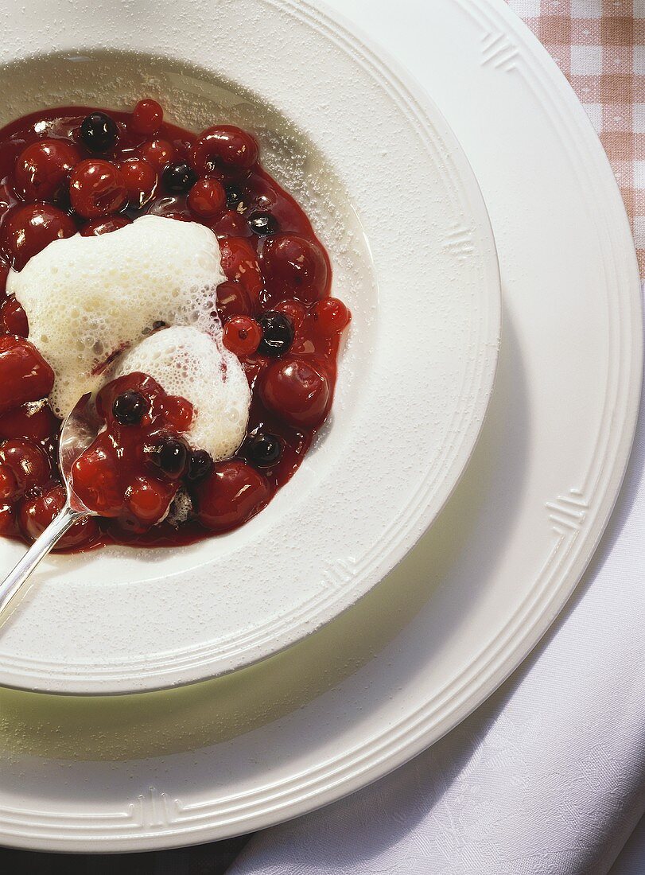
camera to the whole red berry at (230, 495) distance pls

0.334 m

camera to the red cherry at (46, 515) distance pls

0.335 m

camera to the surface at (195, 587) distance pls

0.319 m

camera to the surface at (137, 254) distance pls

0.343 m

